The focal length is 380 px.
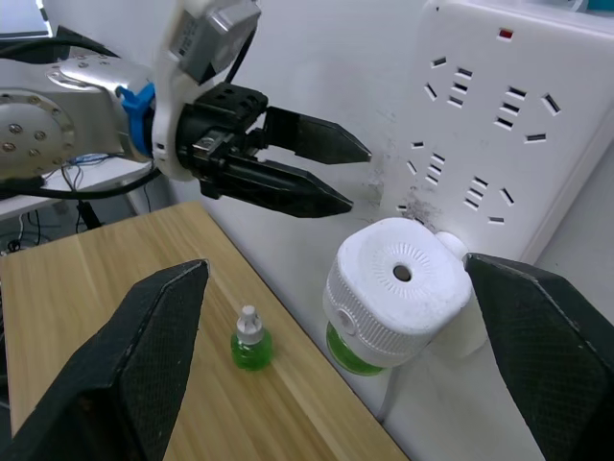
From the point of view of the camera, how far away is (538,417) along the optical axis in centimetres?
7.3

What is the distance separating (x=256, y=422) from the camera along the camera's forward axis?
1.339 feet

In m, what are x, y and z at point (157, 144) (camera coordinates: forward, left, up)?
(0.222, 0.090, 0.053)

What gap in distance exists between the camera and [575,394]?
0.063 metres

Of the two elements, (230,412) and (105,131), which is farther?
(230,412)

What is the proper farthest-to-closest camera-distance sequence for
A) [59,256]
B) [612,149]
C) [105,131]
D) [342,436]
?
[59,256], [342,436], [105,131], [612,149]

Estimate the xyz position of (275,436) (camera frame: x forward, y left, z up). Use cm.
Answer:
(39.9, 3.5, -21.7)

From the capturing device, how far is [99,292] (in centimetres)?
52.7

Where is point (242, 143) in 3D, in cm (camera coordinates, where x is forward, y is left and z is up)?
(23.1, 4.1, 5.6)

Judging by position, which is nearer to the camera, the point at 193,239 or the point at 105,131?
the point at 105,131

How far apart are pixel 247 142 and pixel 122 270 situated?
0.419 meters

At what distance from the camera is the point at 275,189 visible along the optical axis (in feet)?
0.702

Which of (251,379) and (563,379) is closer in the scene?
(563,379)

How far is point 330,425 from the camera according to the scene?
410mm

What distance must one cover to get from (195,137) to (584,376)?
0.693 feet

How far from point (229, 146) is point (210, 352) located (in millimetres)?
324

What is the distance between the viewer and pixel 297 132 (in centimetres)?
25.9

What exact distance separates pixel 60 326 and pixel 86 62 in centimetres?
38.3

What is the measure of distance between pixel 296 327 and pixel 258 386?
0.094 m

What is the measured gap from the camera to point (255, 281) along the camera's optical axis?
22.06 inches

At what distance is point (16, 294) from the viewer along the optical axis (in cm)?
51.5

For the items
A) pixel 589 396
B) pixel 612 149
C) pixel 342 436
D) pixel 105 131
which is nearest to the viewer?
pixel 589 396
